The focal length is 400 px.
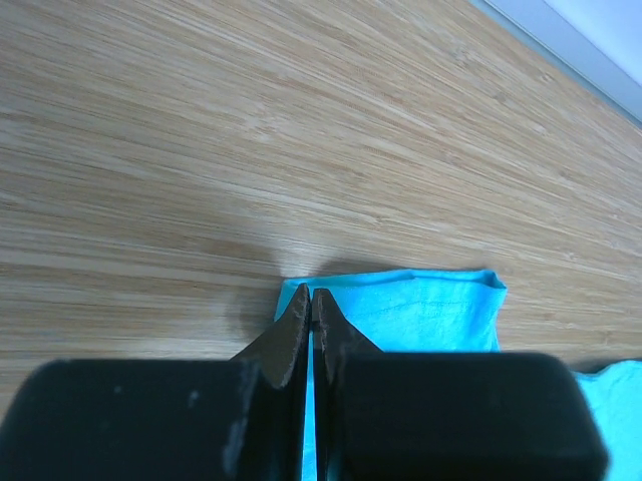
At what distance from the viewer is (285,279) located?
16.6 cm

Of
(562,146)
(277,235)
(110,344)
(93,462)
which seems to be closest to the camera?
(93,462)

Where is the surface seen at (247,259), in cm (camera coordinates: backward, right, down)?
(-15.5, -2.9, 0.6)

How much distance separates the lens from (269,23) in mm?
140

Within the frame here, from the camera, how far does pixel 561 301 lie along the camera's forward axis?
11.11 inches

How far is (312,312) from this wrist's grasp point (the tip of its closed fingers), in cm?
3.3

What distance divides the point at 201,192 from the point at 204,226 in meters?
0.013

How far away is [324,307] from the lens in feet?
0.381

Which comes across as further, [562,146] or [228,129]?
[562,146]

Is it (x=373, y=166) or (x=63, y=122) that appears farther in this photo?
(x=373, y=166)

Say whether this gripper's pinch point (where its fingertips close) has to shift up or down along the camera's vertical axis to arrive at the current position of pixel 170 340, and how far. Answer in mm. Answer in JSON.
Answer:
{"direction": "down", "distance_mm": 18}

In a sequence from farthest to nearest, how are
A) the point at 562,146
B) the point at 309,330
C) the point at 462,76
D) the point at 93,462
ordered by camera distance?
1. the point at 562,146
2. the point at 462,76
3. the point at 309,330
4. the point at 93,462

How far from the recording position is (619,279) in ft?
1.058

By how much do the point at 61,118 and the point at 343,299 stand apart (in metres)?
0.124

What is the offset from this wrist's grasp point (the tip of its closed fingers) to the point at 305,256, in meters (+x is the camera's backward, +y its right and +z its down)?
(-0.019, -0.004, -0.013)

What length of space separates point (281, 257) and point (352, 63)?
0.276 ft

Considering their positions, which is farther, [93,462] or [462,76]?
[462,76]

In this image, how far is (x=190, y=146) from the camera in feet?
0.446

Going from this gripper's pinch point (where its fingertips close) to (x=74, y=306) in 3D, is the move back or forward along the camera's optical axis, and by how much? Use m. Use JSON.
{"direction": "back", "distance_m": 0.021}

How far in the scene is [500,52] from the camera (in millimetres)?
199

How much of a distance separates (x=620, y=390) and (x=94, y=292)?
0.438 m

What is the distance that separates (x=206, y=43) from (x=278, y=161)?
0.155 ft

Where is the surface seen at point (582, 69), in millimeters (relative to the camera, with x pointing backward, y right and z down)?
(-236, 158, -105)

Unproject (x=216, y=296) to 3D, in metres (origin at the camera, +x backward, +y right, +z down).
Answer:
(-0.152, -0.041, 0.021)

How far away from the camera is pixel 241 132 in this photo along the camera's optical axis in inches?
5.65

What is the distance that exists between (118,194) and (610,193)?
0.320m

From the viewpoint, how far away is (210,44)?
132 millimetres
